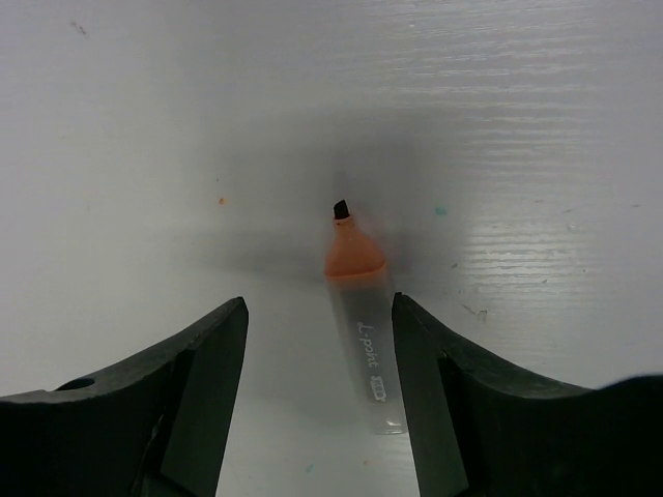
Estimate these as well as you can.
The z-distance from the camera to pixel (483, 417) is 6.0 centimeters.
The depth of pixel (176, 239) is 17.2 centimeters.
The range from the camera to pixel (238, 317) is 13.5 centimeters.
From where the picture was taken, pixel (481, 146) is about 13.6 centimeters away.
The camera is separated from pixel (482, 261) by 15.2 centimeters.
